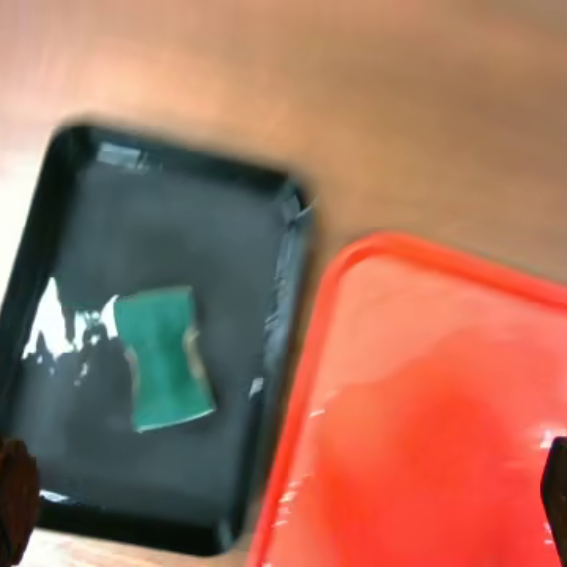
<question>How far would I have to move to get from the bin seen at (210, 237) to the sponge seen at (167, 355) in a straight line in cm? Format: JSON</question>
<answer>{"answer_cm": 9.4}</answer>
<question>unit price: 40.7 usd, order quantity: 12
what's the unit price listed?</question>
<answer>the unit price is 40.7 usd.</answer>
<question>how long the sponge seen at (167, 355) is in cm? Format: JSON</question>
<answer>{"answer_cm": 9.6}</answer>
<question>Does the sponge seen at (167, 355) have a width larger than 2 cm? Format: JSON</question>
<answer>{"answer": true}</answer>
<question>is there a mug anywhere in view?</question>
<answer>no, there's no mug</answer>
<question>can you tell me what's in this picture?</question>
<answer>a black tray with a green sponge-like item in it sits beside a red tray on a brown surface, with bits of the gripper at the lower edges.</answer>
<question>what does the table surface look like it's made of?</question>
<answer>it looks like it's made of wood.</answer>
